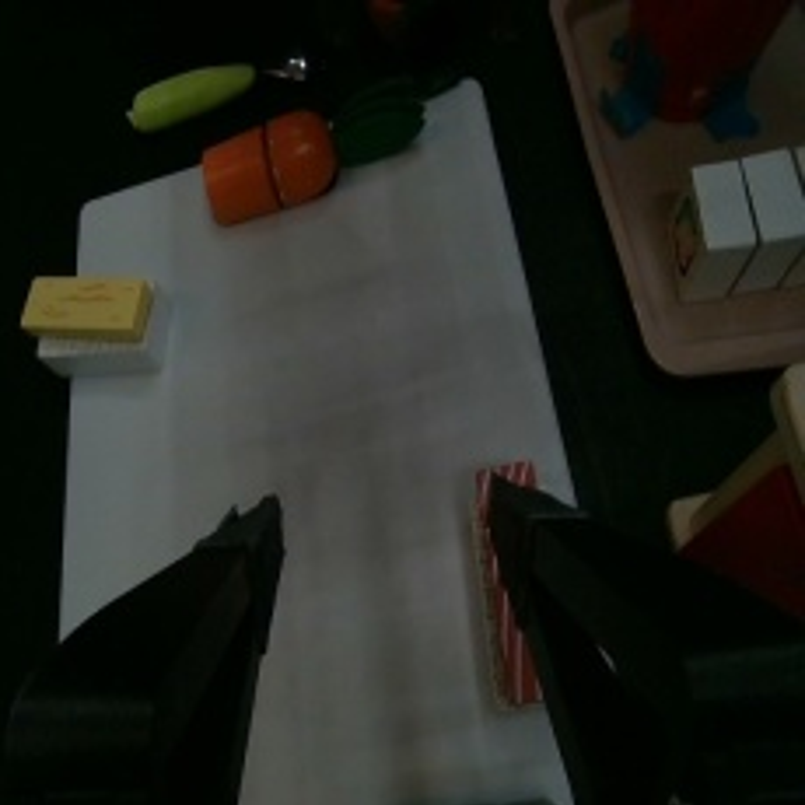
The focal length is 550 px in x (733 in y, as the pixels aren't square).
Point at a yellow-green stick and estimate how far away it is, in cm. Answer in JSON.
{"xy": [190, 92], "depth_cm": 35.4}
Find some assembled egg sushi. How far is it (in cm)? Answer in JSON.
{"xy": [89, 316], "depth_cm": 29.3}
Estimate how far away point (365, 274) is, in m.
0.319
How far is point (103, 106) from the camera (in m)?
0.398
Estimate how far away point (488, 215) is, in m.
0.318
